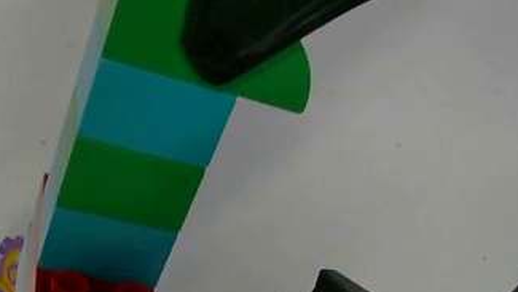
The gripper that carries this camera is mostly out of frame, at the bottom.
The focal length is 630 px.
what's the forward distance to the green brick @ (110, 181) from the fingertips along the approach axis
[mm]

The green brick @ (110, 181): 14 millimetres.

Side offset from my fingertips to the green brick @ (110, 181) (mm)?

8 millimetres left, more or less.

